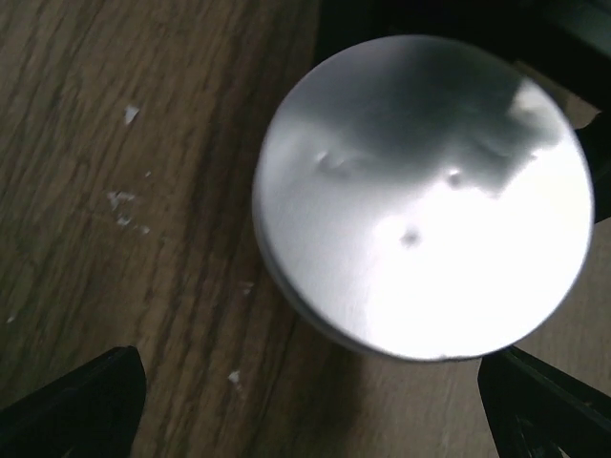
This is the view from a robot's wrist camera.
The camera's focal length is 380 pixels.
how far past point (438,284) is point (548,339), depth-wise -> 6.7 cm
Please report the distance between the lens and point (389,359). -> 8.5 cm
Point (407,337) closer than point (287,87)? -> yep
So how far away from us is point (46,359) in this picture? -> 14.0 cm
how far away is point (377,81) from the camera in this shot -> 9.3 cm
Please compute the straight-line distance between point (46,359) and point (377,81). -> 15.2 cm
